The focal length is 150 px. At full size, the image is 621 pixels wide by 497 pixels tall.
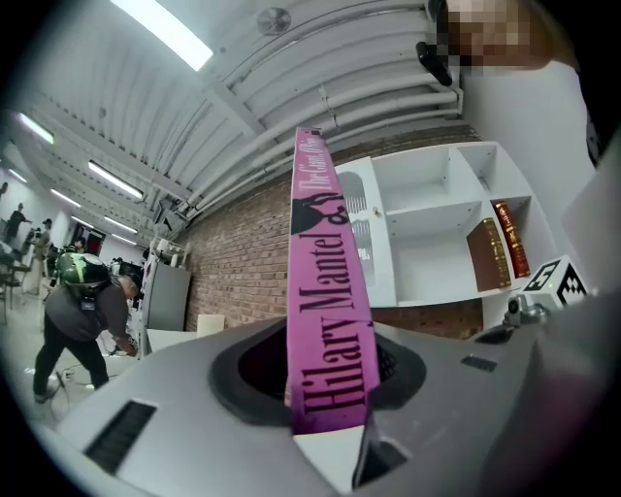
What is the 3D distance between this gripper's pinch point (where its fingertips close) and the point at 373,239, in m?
0.44

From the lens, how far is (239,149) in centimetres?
146.0

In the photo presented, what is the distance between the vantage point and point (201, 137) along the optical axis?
122.5cm

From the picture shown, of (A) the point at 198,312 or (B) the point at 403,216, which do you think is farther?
(A) the point at 198,312

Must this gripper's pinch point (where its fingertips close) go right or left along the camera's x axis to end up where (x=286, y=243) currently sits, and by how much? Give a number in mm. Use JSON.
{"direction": "left", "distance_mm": 221}

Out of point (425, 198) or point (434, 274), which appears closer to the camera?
point (434, 274)

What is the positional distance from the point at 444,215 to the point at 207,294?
2176 mm

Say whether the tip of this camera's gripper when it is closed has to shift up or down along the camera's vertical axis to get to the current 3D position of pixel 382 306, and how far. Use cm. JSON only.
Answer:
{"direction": "down", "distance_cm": 13.1}

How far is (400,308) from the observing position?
634 mm

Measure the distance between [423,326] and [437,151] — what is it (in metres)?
0.82

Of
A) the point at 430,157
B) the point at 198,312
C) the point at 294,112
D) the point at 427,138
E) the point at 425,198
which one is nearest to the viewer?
the point at 430,157

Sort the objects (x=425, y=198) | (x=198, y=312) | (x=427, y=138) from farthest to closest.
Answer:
(x=198, y=312) → (x=427, y=138) → (x=425, y=198)

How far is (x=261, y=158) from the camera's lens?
4.129 feet

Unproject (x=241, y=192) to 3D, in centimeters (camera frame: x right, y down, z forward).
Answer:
(-97.3, -72.0, 177.7)

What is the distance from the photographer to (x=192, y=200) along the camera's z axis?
1786 mm

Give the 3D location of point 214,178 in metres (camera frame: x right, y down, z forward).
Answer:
(-1.156, -0.799, 1.433)

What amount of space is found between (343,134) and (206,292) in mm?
2196

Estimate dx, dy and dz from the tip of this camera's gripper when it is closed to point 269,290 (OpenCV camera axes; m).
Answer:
(-0.349, 0.280, 0.952)

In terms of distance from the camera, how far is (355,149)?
43.66 inches

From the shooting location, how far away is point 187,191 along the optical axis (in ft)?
6.74

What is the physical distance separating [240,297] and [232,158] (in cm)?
134.7

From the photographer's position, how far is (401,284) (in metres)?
0.62

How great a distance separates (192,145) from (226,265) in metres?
1.57

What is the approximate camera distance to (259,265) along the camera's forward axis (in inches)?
46.98

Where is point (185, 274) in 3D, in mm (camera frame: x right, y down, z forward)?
(-1852, 398, 1710)

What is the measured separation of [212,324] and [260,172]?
5.162ft
